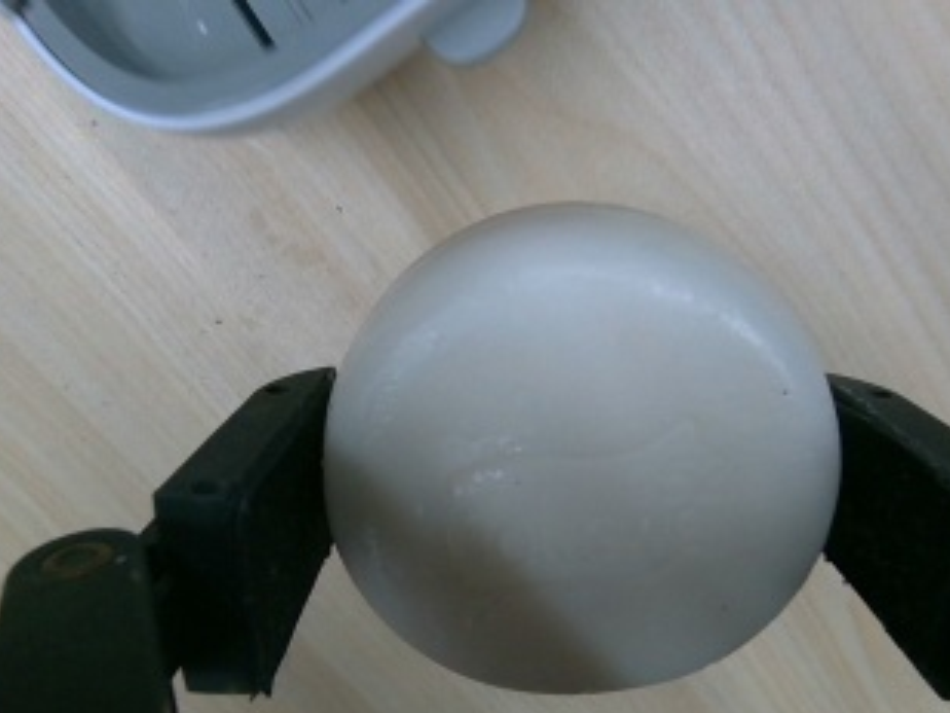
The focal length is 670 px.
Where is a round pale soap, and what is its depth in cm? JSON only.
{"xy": [584, 452], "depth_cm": 7.5}
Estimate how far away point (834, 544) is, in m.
0.090
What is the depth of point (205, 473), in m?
0.070
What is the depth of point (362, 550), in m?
0.082
